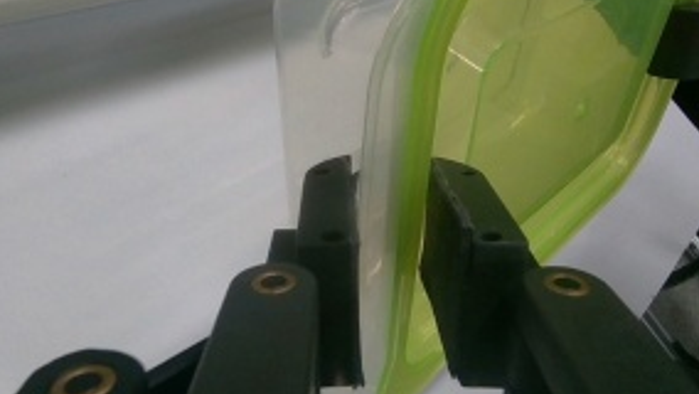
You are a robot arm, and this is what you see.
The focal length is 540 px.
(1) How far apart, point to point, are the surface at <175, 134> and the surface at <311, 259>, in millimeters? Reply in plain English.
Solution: Best guess: 177 millimeters.
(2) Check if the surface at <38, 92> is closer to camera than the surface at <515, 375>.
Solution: No.
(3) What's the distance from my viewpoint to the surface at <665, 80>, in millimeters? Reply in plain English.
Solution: Its depth is about 193 millimeters.
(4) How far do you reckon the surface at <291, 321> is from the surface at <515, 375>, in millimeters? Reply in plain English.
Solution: About 35 millimeters apart.
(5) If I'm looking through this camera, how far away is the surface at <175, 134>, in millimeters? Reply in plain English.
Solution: I'd say 239 millimeters.
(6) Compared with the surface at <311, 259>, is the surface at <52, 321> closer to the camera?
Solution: No.
